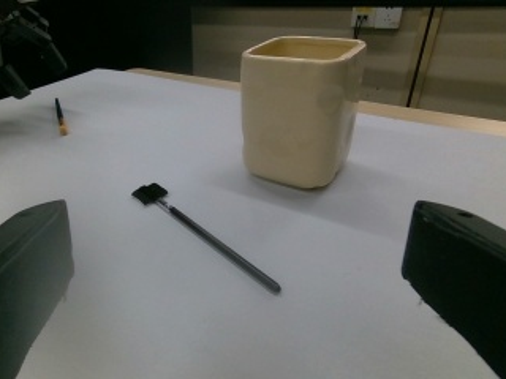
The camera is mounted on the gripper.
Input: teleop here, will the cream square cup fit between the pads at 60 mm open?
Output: no
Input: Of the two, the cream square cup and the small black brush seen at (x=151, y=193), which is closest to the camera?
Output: the cream square cup
